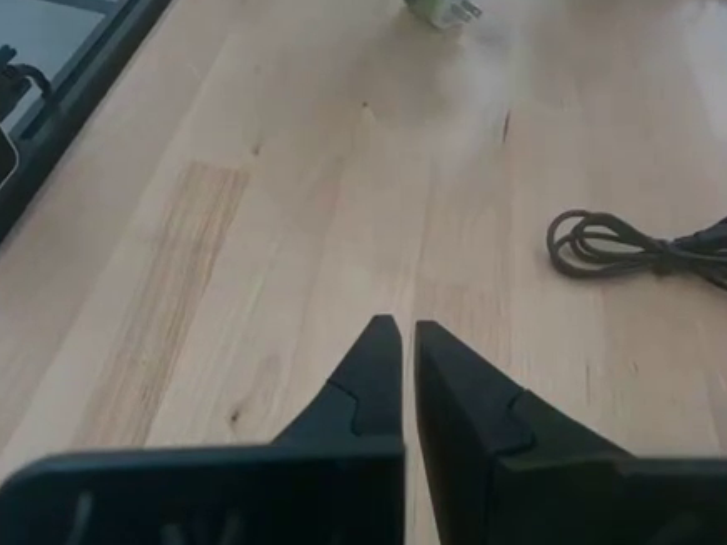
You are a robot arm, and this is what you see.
1. Where along the depth axis is the spot at (571, 310), counting from the camera? Use m. Just the number.
0.263
2. Which of the spot at (724, 12) and the spot at (607, 385) is the camera farther from?
spot at (724, 12)
3. Say the depth of the spot at (69, 382). Use m. Just the number.
0.215
4. What distance is the spot at (172, 370) from the camera at? Use m. Just the number.
0.222
5. How much farther into the scene does the spot at (42, 57) lie than the spot at (210, 182)? Use m. Just the number.
0.055
6. Distance of the spot at (172, 370) relative to the spot at (42, 57)? Use m. Just the number.
0.239
